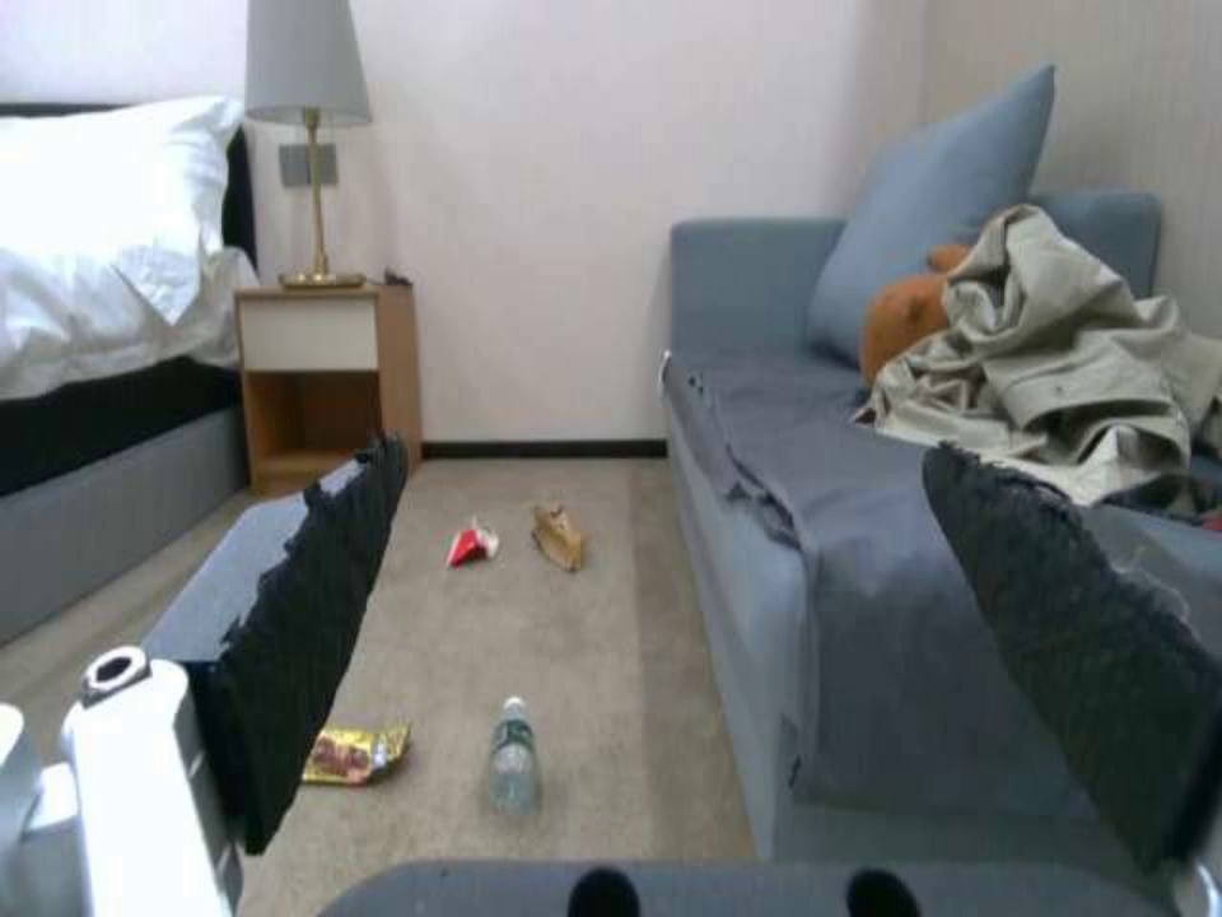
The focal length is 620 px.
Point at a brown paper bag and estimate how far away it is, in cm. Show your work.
Pixel: (559, 536)
Opposite edges: (536, 506), (580, 568)
Span in the image = √((580 - 536)² + (568 - 506)²) = 76 px
Physical span ≈ 17.9 cm
Depth = focal length · physical span / span in the image = 620 · 17.9 / 76 = 146.0 cm
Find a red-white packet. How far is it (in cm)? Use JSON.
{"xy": [474, 544], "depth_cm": 141.9}
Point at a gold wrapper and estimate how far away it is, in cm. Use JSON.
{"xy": [355, 754], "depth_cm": 84.4}
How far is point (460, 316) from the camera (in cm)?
203.4
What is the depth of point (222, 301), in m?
1.65
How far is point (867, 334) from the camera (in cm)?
110.1
